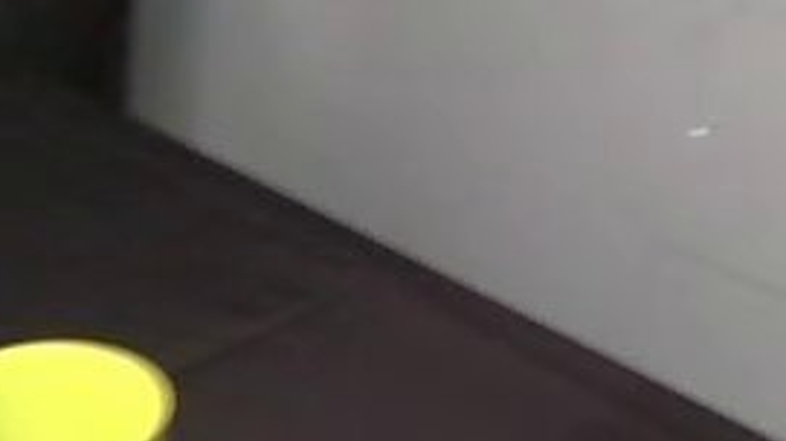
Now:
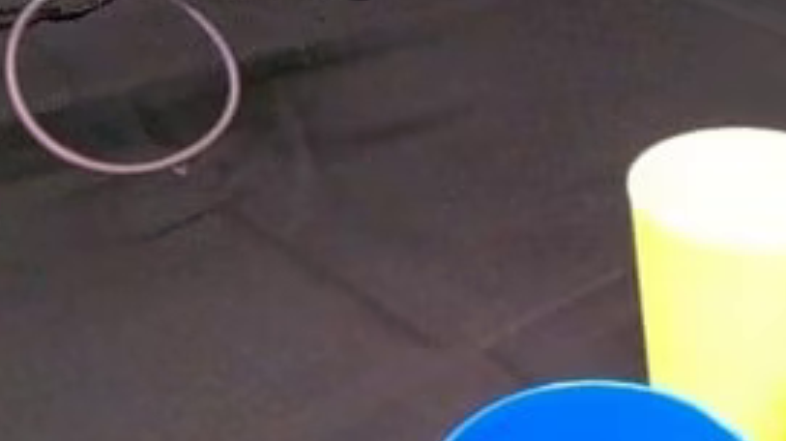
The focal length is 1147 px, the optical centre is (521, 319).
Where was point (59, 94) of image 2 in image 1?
out of view
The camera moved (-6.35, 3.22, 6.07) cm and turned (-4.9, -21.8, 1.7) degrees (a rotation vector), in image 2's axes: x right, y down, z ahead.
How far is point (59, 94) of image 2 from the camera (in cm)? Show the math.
In image 1: out of view, so can't triangulate
Estimated depth ~ 55.9 cm
